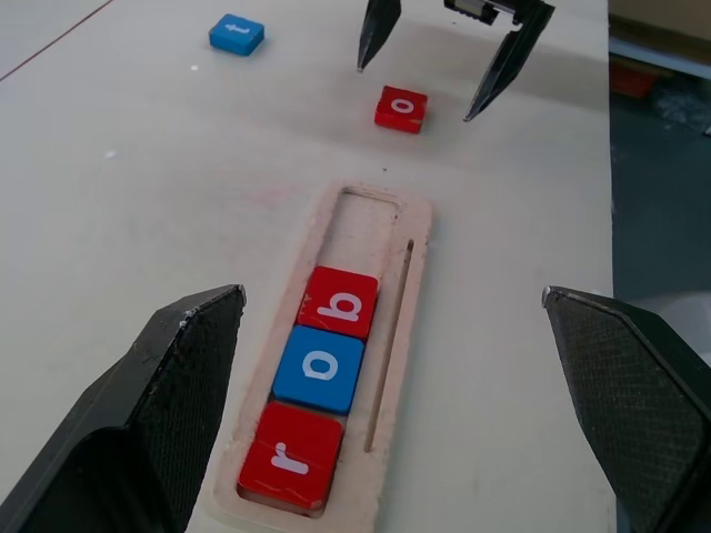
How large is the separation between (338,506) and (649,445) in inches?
4.49

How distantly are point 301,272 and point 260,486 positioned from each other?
0.09 meters

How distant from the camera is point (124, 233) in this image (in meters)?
0.21

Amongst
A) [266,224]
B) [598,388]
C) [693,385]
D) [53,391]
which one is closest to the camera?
[693,385]

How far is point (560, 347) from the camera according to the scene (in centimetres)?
9.5

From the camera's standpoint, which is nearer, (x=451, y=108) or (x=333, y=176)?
(x=333, y=176)

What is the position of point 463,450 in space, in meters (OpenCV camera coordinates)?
(0.043, 0.072, 0.172)

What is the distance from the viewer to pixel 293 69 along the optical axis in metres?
0.30

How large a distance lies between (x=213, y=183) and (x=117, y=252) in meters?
0.06

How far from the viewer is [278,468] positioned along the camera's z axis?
15.3 centimetres

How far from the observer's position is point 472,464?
0.17 m

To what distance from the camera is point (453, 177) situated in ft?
0.84

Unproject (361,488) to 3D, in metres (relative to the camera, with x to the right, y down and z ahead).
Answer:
(0.002, 0.079, 0.156)

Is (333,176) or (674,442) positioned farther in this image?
(333,176)

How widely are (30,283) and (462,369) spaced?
0.20 m

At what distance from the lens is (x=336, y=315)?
0.19 meters

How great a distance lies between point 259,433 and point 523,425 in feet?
0.35

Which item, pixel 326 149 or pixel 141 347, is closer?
pixel 141 347

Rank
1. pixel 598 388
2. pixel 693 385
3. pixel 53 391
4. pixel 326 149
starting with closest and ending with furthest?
pixel 693 385
pixel 598 388
pixel 53 391
pixel 326 149

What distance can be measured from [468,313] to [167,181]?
0.17m

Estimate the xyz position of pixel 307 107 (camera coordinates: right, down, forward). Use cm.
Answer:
(-3.0, -10.3, 28.0)

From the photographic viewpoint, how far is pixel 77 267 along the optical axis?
20.1 centimetres

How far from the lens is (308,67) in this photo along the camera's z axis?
0.30 meters
